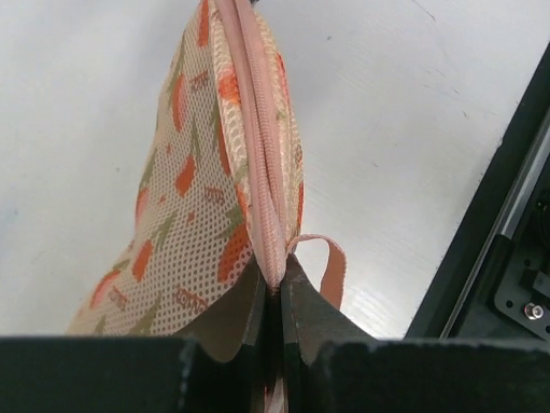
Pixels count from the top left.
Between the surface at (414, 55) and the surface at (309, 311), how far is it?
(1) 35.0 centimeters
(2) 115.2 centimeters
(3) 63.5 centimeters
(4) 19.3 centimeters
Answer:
1
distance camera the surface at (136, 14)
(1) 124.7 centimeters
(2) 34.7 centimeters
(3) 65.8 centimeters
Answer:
2
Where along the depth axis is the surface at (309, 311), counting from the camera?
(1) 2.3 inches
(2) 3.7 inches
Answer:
2
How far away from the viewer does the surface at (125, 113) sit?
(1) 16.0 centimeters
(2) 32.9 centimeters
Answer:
2
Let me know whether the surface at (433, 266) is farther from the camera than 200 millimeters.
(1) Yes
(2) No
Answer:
1
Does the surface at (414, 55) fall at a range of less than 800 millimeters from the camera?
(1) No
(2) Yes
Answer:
2
